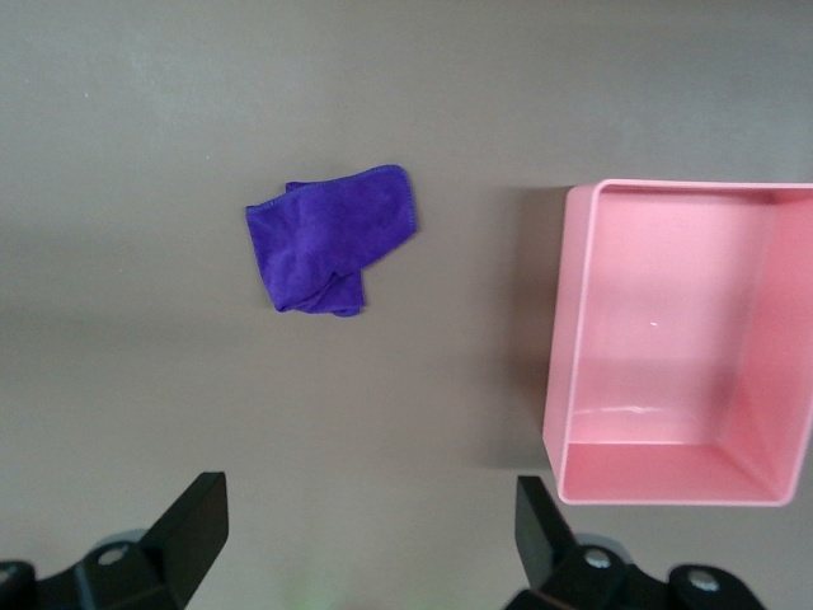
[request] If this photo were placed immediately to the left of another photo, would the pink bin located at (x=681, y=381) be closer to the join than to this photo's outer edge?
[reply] Yes
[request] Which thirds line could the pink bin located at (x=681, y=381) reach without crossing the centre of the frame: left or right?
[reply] Right
